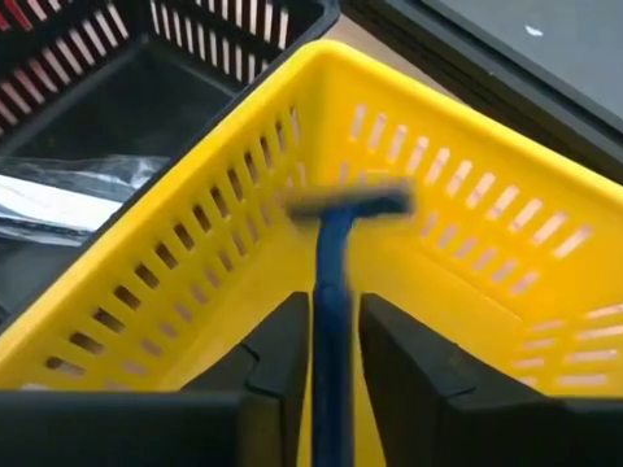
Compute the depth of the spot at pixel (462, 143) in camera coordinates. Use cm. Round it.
12 cm
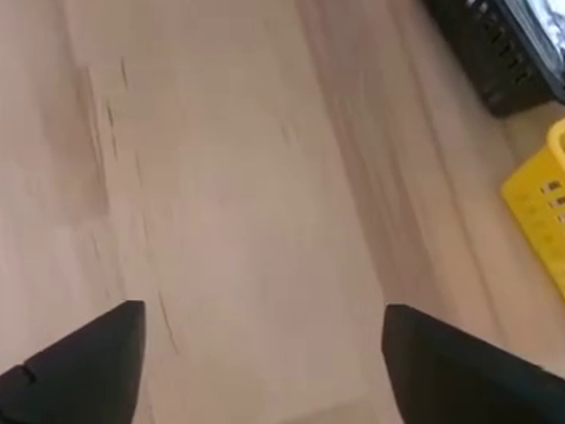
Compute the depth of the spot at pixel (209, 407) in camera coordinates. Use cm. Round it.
21 cm
